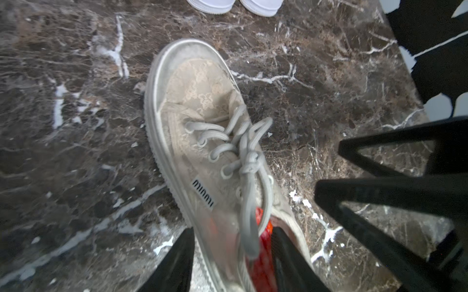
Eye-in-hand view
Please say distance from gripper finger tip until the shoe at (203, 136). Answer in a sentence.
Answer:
The distance from the fingertips to the shoe at (203, 136) is 63 mm.
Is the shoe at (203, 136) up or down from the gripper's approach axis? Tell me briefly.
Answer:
It's up.
